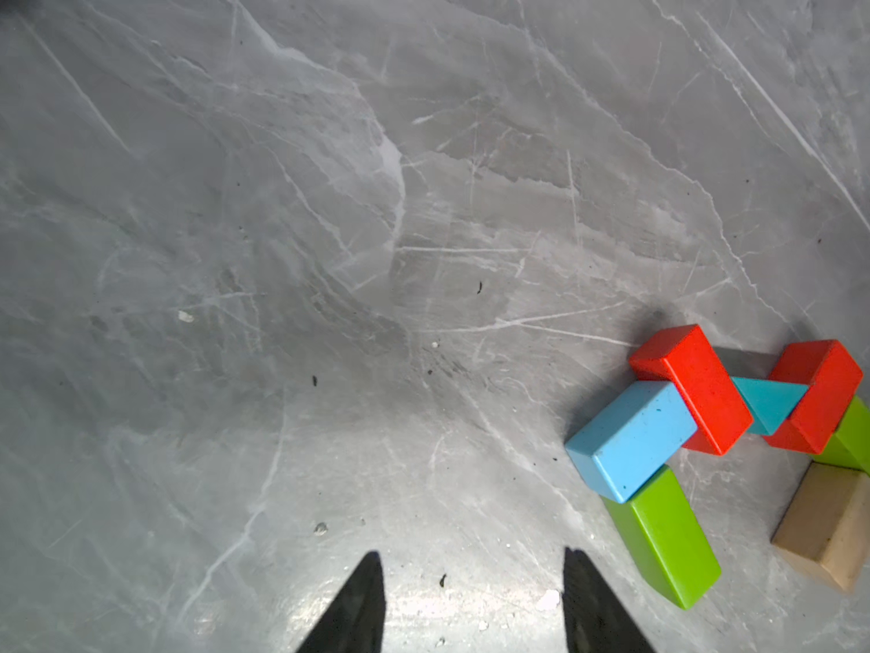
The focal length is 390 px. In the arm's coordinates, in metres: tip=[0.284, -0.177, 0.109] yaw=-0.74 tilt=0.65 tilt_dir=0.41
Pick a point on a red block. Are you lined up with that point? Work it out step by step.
Red block: at (675, 358)
Where the gripper would land, going straight down: (428, 485)
Error right in the picture ≈ 0.119 m
Error up in the picture ≈ 0.056 m
Picture right, in the arm's axes = (cos(yaw), sin(yaw)) = (cos(-0.74), sin(-0.74)) = (0.738, -0.674)
Picture up, in the arm's axes = (-sin(yaw), cos(yaw)) = (0.674, 0.738)
Move = error right × picture right + error up × picture up = 0.119 × (0.738, -0.674) + 0.056 × (0.674, 0.738) = (0.126, -0.039) m
Target = tip + move = (0.284, -0.177) + (0.126, -0.039) = (0.410, -0.216) m
Distance to move = √(0.126² + (-0.039)²) = 0.132 m
Lined up (within 0.02 m)? 0.132 ≥ 0.02, so no
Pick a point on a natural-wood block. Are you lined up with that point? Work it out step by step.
Natural-wood block: at (830, 525)
Where the gripper would land, going straight down: (428, 485)
Error right in the picture ≈ 0.229 m
Error up in the picture ≈ -0.031 m
Picture right, in the arm's axes = (cos(yaw), sin(yaw)) = (cos(-0.74), sin(-0.74)) = (0.738, -0.674)
Picture up, in the arm's axes = (-sin(yaw), cos(yaw)) = (0.674, 0.738)
Move = error right × picture right + error up × picture up = 0.229 × (0.738, -0.674) + (-0.031) × (0.674, 0.738) = (0.148, -0.177) m
Target = tip + move = (0.284, -0.177) + (0.148, -0.177) = (0.432, -0.354) m
Distance to move = √(0.148² + (-0.177)²) = 0.231 m
Lined up (within 0.02 m)? 0.231 ≥ 0.02, so no
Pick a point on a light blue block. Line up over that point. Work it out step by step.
Light blue block: at (644, 426)
Where the gripper would land, going straight down: (428, 485)
Error right in the picture ≈ 0.101 m
Error up in the picture ≈ 0.026 m
Picture right, in the arm's axes = (cos(yaw), sin(yaw)) = (cos(-0.74), sin(-0.74)) = (0.738, -0.674)
Picture up, in the arm's axes = (-sin(yaw), cos(yaw)) = (0.674, 0.738)
Move = error right × picture right + error up × picture up = 0.101 × (0.738, -0.674) + 0.026 × (0.674, 0.738) = (0.092, -0.049) m
Target = tip + move = (0.284, -0.177) + (0.092, -0.049) = (0.376, -0.226) m
Distance to move = √(0.092² + (-0.049)²) = 0.104 m
Lined up before moving (within 0.02 m)? 0.104 ≥ 0.02, so no
